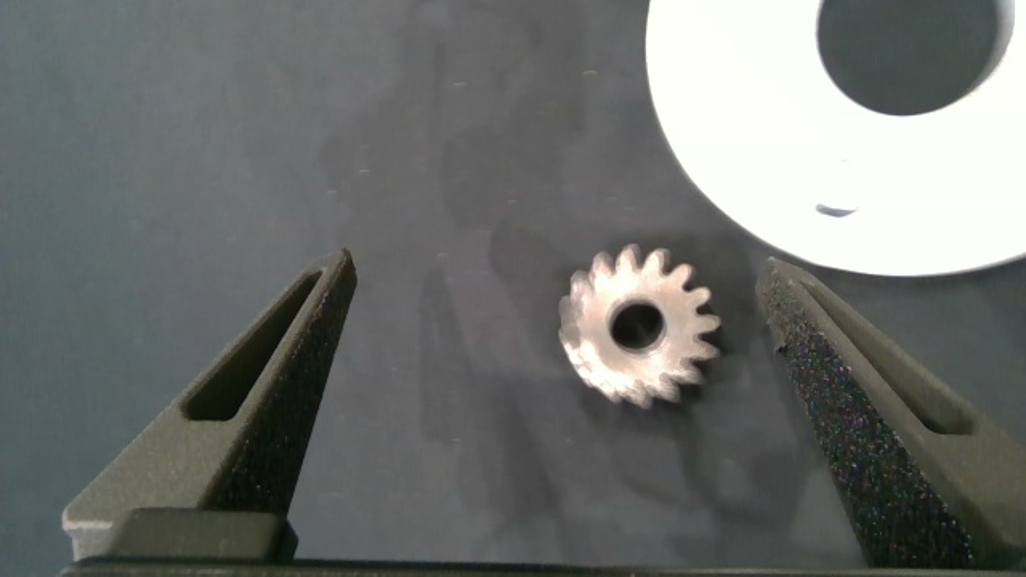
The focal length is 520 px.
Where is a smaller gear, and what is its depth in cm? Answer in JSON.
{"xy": [638, 326], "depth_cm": 16.3}
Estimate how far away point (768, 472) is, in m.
0.16
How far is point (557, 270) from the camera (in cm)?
17.1
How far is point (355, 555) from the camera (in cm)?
19.0
